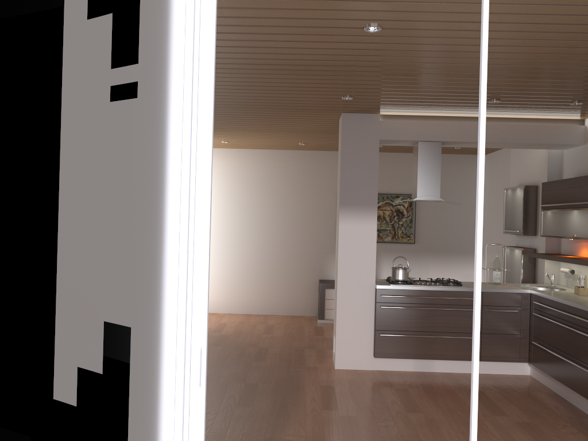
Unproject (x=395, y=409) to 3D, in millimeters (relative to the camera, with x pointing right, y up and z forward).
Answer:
(850, -1578, 4246)

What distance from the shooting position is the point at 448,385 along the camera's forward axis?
4.92 metres

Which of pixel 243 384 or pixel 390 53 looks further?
pixel 243 384

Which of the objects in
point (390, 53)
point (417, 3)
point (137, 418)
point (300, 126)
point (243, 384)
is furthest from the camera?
point (300, 126)

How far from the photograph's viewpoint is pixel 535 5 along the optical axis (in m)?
2.63

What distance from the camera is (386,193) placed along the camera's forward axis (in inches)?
326

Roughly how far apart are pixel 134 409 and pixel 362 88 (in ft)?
10.7

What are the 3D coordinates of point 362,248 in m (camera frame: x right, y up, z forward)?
(0.72, -0.30, 5.37)

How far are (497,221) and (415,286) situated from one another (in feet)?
10.1

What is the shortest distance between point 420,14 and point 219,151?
19.2 ft

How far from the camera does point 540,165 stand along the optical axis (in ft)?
19.7

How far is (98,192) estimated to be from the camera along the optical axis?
194 centimetres

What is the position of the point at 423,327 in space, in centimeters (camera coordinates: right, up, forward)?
(134, -110, 528)

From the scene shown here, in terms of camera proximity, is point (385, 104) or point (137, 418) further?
point (385, 104)

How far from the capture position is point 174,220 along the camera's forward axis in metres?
1.93

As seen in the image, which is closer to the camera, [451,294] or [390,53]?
[390,53]

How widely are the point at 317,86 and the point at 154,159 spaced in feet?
8.76

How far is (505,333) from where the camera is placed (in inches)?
207

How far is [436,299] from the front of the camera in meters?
5.27

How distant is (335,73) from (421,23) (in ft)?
3.62

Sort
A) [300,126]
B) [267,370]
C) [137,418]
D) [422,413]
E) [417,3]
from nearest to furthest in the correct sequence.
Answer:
1. [137,418]
2. [417,3]
3. [422,413]
4. [267,370]
5. [300,126]

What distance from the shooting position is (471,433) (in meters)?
1.95

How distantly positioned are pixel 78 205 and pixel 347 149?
3.76 meters
